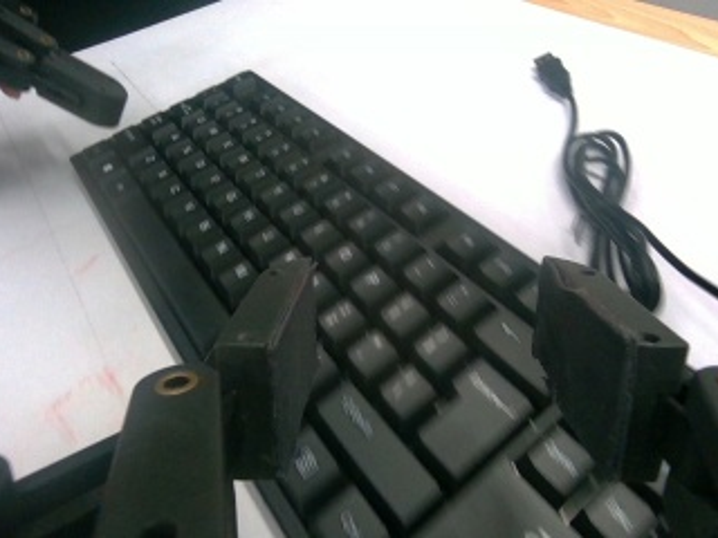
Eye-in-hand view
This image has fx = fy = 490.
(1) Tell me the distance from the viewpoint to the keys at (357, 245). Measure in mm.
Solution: 209 mm.
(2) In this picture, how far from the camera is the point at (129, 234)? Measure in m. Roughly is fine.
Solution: 0.24 m.
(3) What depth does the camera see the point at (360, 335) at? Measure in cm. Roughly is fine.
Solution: 18 cm.
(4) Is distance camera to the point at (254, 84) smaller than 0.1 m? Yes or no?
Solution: No.
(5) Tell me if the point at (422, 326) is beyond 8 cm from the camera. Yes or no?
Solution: Yes.
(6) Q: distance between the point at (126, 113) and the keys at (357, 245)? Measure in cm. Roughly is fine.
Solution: 24 cm.
